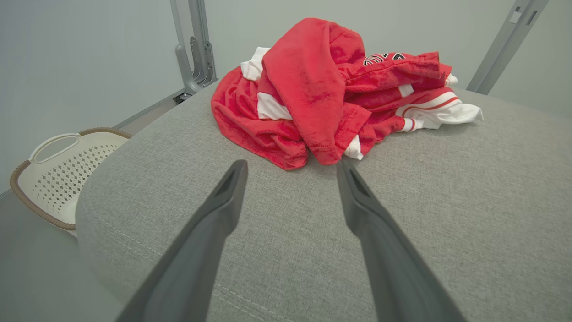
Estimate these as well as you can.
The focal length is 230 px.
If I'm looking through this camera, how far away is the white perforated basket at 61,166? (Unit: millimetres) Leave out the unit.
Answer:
528
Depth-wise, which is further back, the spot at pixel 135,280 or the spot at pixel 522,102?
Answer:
spot at pixel 522,102
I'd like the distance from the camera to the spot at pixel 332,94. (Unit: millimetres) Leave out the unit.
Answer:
201
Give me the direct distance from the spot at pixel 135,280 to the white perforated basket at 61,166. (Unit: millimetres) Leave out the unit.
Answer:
555
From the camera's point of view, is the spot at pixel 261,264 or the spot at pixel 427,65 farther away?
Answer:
spot at pixel 427,65
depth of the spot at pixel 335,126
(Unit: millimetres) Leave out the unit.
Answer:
198
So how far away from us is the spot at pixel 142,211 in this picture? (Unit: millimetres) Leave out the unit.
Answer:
195
